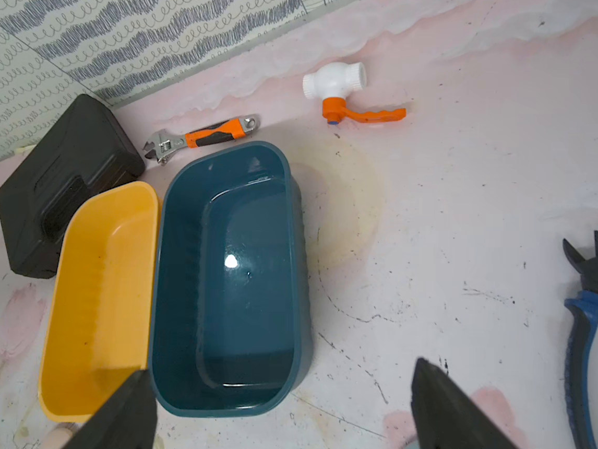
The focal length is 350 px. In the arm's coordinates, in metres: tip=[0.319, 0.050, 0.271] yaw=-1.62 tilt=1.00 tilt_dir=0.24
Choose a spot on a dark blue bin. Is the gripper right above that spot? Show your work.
Dark blue bin: at (231, 344)
Going straight down, the gripper lands at: (405, 384)
Error right in the image ~ -0.175 m
Error up in the image ~ 0.034 m
Image right, in the arm's axes = (cos(yaw), sin(yaw)) = (cos(-1.62), sin(-1.62)) = (-0.049, -0.999)
Image up, in the arm's axes = (-sin(yaw), cos(yaw)) = (0.999, -0.049)
Move = error right * image right + error up * image up = -0.175 * (-0.049, -0.999) + 0.034 * (0.999, -0.049) = (0.043, 0.173) m
New position = tip + move = (0.319, 0.050) + (0.043, 0.173) = (0.362, 0.223) m
Distance to move = sqrt(0.043**2 + 0.173**2) = 0.178 m
Lined up (within 0.02 m)? 0.178 >= 0.02, so no
